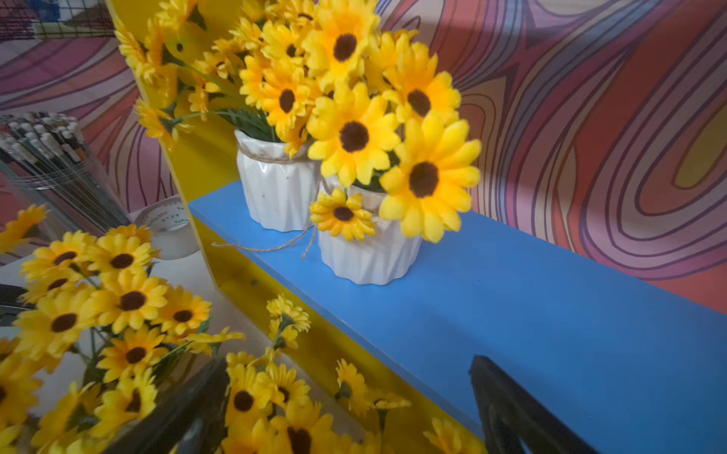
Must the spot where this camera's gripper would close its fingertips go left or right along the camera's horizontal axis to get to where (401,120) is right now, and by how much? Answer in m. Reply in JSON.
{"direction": "right", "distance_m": 0.020}

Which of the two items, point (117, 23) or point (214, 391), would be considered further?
point (117, 23)

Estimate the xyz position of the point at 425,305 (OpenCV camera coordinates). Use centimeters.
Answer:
(5.7, 5.7, 19.9)

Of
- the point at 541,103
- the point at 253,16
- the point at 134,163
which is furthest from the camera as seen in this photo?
the point at 134,163

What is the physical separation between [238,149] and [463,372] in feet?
0.77

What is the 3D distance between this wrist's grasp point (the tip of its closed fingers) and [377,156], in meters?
0.08

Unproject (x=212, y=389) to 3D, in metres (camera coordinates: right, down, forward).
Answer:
(-0.046, 0.051, 0.085)

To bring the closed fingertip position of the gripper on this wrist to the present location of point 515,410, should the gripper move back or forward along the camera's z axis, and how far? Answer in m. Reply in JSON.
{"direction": "back", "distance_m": 0.026}

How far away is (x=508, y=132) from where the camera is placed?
16.14 inches

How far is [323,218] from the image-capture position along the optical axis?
148 millimetres

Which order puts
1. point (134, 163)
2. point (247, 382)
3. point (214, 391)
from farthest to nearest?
point (134, 163), point (247, 382), point (214, 391)

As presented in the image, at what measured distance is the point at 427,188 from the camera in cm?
9.0

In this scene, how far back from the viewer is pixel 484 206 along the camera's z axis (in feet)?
1.58

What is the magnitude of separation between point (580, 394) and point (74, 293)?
12.76 inches

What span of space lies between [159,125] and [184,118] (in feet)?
0.06

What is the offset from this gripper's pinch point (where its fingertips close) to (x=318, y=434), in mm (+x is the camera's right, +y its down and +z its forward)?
(-18, 53, 41)

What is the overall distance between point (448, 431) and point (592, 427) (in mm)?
84

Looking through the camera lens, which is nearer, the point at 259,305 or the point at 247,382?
the point at 247,382

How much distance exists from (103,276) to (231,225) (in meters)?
0.10

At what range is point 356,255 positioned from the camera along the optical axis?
193 mm

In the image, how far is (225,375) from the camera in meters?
0.09

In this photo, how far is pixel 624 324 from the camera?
0.20 metres

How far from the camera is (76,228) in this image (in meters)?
0.33

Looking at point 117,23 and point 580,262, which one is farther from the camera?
point 580,262

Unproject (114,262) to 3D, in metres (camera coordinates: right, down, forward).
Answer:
(-0.163, 0.023, 0.175)

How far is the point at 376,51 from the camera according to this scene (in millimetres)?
112

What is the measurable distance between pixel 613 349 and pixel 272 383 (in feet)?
0.79
